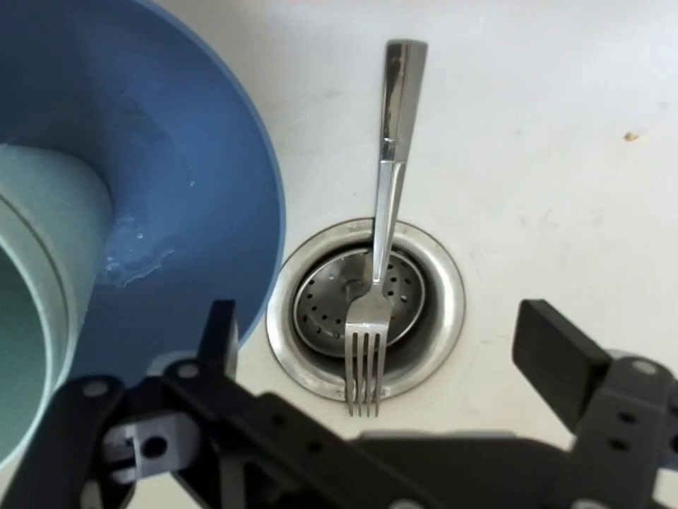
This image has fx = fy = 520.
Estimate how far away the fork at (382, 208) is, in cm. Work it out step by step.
Real span ≈ 21.3 cm
Opposite edges: (357, 406), (405, 39)
Span in pixels = sqrt((405 - 357)^2 + (406 - 39)^2) = 370 px
Depth = focal length * real span / span in pixels = 520 * 21.3 / 370 = 29.9 cm
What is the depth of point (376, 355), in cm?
32.0
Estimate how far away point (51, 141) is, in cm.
25.6
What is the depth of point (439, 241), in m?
0.29
